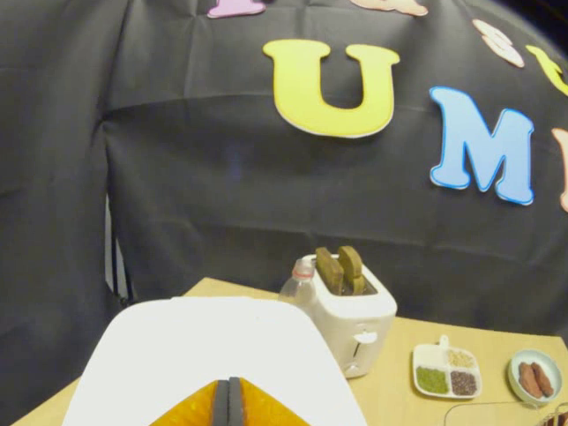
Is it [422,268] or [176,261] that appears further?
[176,261]

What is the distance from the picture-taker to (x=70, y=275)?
25.05 inches

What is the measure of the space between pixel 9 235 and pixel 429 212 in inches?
43.24

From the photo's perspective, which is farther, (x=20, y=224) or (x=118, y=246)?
(x=118, y=246)

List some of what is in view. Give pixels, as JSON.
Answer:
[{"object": "white rice cooker", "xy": [199, 351]}]

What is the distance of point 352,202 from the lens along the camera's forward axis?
2.386ft

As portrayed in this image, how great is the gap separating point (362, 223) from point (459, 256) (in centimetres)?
32.3

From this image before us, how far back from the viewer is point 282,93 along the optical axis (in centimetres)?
69.0

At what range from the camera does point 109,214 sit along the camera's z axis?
803 millimetres

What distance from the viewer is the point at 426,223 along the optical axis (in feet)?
2.30

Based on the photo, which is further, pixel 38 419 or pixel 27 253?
pixel 27 253

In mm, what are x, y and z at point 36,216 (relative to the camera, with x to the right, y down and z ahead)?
(-639, -20, 531)

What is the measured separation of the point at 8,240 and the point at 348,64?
3.401 feet

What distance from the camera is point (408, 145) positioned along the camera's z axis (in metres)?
0.67

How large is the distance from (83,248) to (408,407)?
0.96 meters

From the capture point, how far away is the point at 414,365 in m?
0.47

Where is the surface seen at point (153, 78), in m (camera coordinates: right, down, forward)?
(-0.360, -0.484, 0.702)

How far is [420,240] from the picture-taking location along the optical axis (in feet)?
2.34
